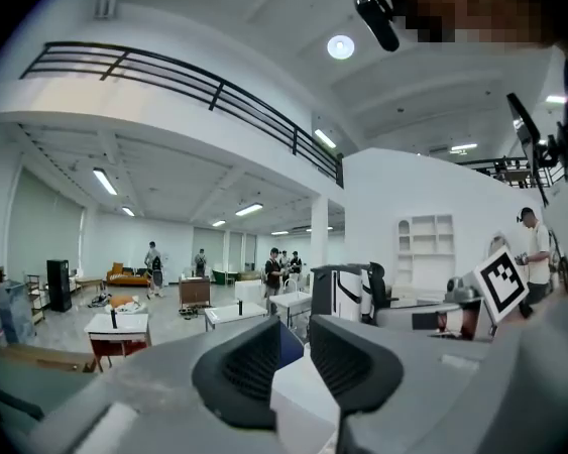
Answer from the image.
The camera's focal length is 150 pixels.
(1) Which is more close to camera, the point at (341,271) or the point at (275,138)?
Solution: point at (341,271)
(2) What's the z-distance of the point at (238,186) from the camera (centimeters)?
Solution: 295
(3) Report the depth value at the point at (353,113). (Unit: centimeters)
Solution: 378
